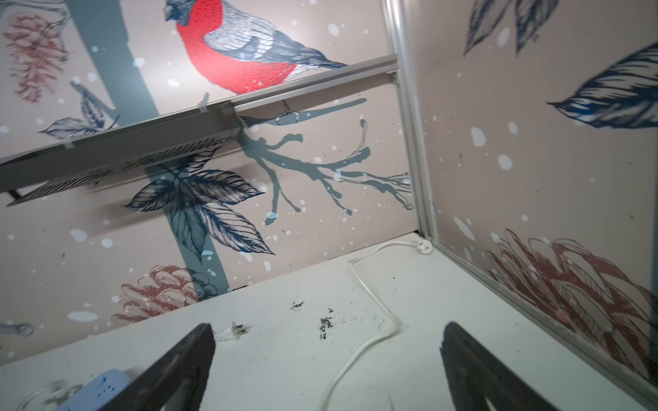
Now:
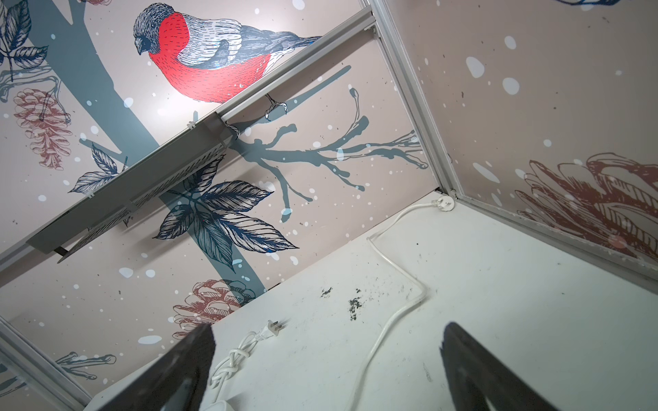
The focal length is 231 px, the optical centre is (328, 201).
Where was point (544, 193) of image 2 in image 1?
[511, 259]
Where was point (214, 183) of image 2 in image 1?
[206, 167]
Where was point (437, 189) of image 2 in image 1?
[416, 231]
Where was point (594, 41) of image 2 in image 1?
[578, 150]
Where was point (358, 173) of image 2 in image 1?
[349, 197]
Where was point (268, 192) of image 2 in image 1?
[259, 192]
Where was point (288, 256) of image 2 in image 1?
[262, 260]
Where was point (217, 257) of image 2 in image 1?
[187, 243]
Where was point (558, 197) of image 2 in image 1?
[522, 266]
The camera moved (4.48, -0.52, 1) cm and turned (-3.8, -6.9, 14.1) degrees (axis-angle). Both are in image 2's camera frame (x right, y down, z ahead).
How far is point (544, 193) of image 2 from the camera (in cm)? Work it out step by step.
In image 1: (511, 259)
Lens distortion: small
With the camera's turn undone = (511, 259) rotated by (3.8, 6.9, -14.1) degrees = (567, 194)
Disparity in x = 567 − 544 = 23 px
Pixels from centre = 567 − 328 = 239 px
Depth = (focal length × move right − pixels from centre × move ahead) ÷ disparity = (231 × 4.48 − 239 × 1) ÷ 23 = (1034.88 − 239) ÷ 23 = 795.88 ÷ 23 = 34.6 cm
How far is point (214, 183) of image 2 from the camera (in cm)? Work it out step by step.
In image 1: (206, 167)
Lens distortion: small
With the camera's turn undone = (206, 167) rotated by (3.8, 6.9, -14.1) degrees = (233, 180)
Disparity in x = 233 − 214 = 19 px
Pixels from centre = 233 − 328 = -95 px
Depth = (focal length × move right − pixels from centre × move ahead) ÷ disparity = (231 × 4.48 − (-95) × 1) ÷ 19 = (1034.88 − (-95)) ÷ 19 = 1129.88 ÷ 19 = 59.5 cm
